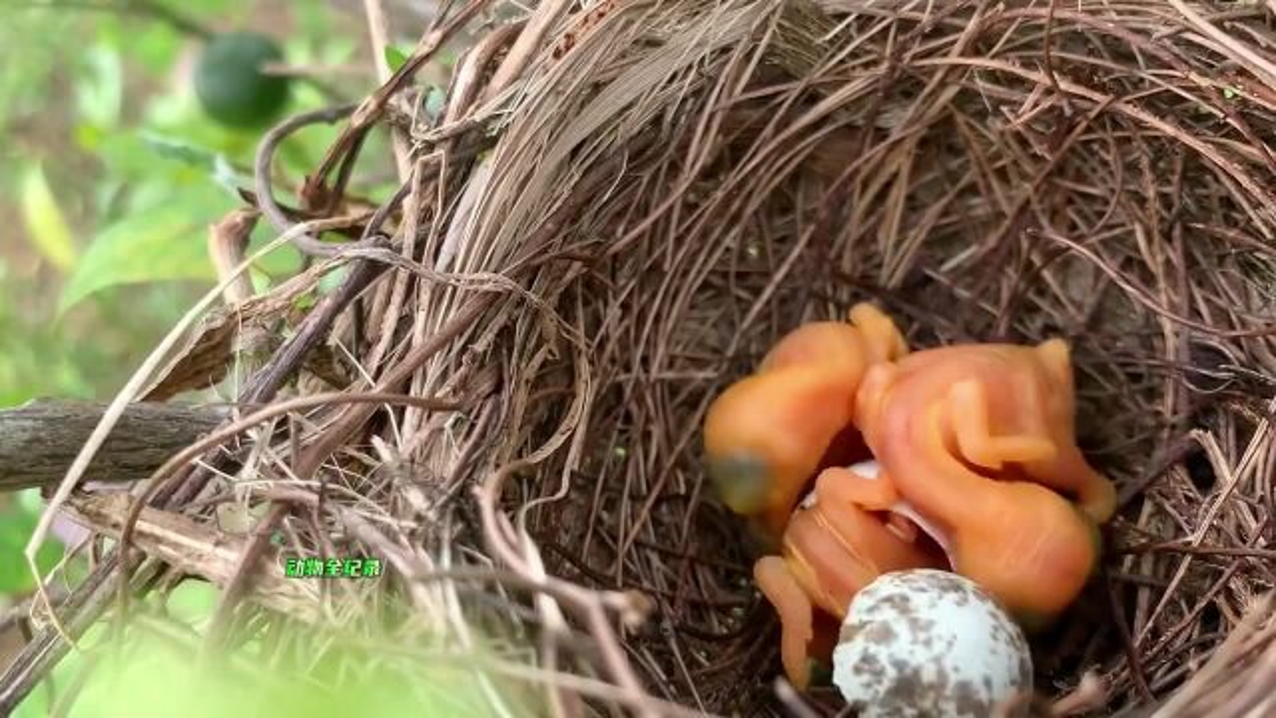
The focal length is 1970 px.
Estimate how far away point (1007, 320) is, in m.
0.494
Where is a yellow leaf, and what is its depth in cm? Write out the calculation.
Position in the image: (46, 220)
Endpoints: (26, 168), (64, 268)
Span in pixels = √((64 − 26)² + (268 − 168)²) = 107 px
True span ≈ 3.3 cm
Depth = focal length × true span / span in pixels = 1970 × 3.3 / 107 = 60.8 cm
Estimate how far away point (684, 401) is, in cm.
49.4
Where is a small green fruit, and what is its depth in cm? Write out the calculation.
Position in the image: (240, 80)
Endpoints: (226, 32), (256, 126)
Span in pixels = √((256 − 226)² + (126 − 32)²) = 99 px
True span ≈ 2.7 cm
Depth = focal length × true span / span in pixels = 1970 × 2.7 / 99 = 53.7 cm
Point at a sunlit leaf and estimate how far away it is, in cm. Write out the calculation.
Position in the image: (150, 246)
Endpoints: (62, 292), (230, 204)
Span in pixels = √((230 − 62)² + (292 − 204)²) = 190 px
True span ≈ 4.9 cm
Depth = focal length × true span / span in pixels = 1970 × 4.9 / 190 = 50.8 cm
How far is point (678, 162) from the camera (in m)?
0.481
